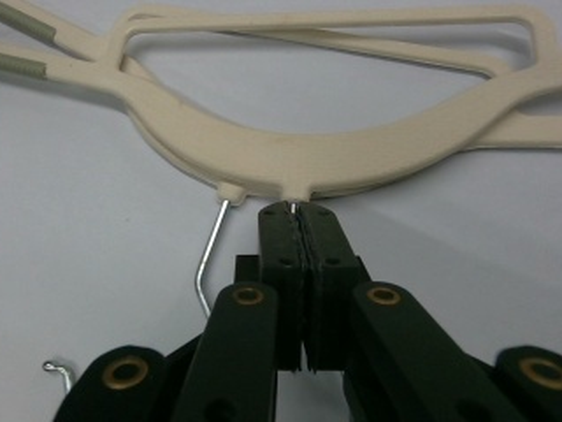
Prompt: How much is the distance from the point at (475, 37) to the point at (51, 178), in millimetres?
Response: Just about 159 mm.

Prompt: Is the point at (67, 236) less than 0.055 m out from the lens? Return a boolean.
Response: False

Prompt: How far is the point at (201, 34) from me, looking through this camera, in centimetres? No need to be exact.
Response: I'd estimate 15 cm.

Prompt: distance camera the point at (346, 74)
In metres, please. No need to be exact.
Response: The depth is 0.14 m.

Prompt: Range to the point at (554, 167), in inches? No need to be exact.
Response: About 5 in from the camera.

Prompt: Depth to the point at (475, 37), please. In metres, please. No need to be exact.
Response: Roughly 0.14 m.

